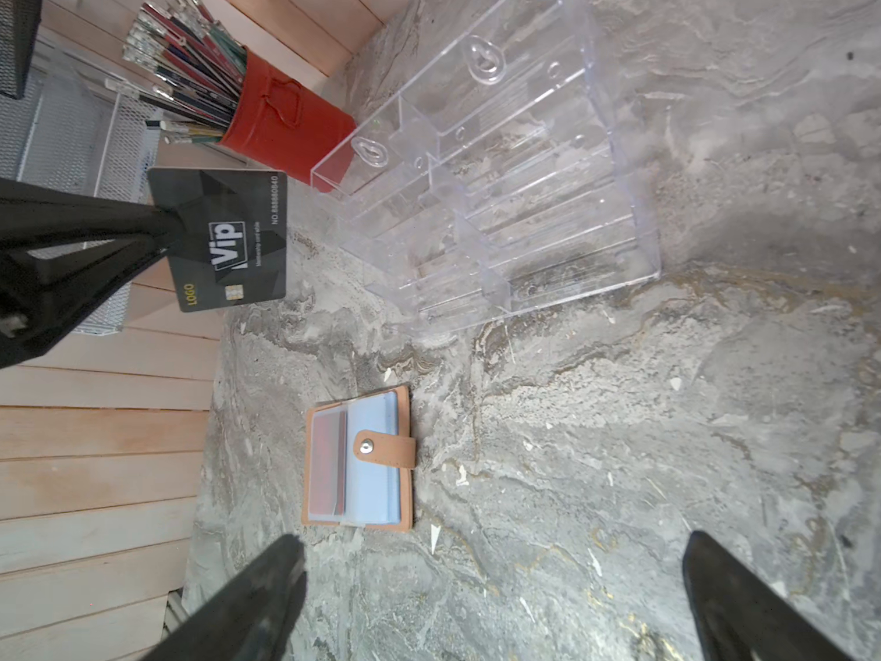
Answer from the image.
the red credit card @ (330, 462) L/R of the jaws = left
remaining TCP advance to the red credit card @ (330, 462) = 21.7 centimeters
